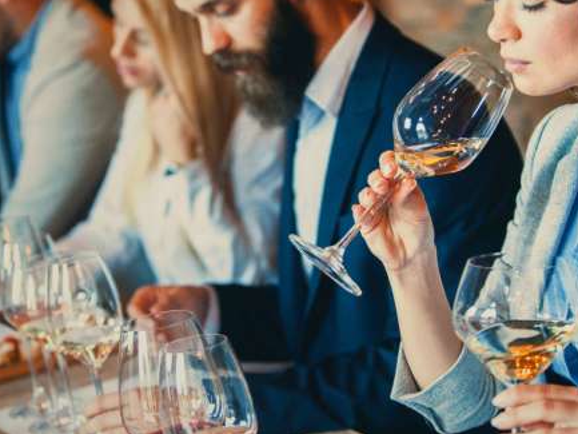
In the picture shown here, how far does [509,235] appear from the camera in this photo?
1845 mm

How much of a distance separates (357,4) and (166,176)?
0.71 metres

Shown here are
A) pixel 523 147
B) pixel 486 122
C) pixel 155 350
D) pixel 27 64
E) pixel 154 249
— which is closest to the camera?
pixel 155 350

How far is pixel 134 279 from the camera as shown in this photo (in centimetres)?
297

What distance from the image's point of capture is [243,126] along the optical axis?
2730mm

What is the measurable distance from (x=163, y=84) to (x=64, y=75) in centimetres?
75

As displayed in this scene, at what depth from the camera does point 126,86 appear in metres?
3.31

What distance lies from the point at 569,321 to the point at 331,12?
3.82 feet

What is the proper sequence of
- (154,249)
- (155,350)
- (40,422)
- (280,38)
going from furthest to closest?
(154,249) → (280,38) → (40,422) → (155,350)

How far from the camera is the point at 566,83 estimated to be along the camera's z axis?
60.8 inches

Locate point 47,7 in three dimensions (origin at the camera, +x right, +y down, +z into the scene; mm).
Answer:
(-709, -614, 3696)

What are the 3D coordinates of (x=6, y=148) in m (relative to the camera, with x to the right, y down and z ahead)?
(-0.88, -0.21, 3.95)

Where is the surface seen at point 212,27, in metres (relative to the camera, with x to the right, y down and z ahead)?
(-0.14, -0.35, 2.30)

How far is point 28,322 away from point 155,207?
3.46ft

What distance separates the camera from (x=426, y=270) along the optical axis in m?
1.68

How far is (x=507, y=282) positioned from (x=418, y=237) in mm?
378

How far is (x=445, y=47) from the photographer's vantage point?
17.3 ft

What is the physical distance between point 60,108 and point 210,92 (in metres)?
0.86

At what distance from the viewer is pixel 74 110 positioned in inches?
139

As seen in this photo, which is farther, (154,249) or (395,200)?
(154,249)

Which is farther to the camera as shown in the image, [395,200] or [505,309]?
[395,200]

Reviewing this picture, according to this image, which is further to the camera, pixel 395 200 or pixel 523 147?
pixel 523 147

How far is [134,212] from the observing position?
305 cm
